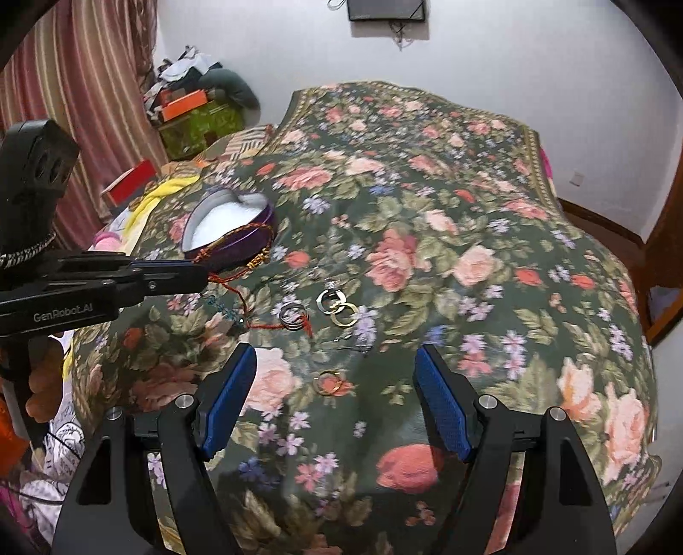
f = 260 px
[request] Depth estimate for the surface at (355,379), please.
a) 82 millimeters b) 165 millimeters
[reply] b)
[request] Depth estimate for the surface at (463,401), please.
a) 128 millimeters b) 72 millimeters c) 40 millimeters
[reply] b)
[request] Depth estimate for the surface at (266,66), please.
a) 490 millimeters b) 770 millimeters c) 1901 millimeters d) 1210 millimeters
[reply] d)
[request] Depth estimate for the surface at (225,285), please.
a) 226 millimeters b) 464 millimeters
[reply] a)
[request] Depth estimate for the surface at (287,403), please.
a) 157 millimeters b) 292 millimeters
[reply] a)
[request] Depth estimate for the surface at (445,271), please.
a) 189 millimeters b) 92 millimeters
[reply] a)
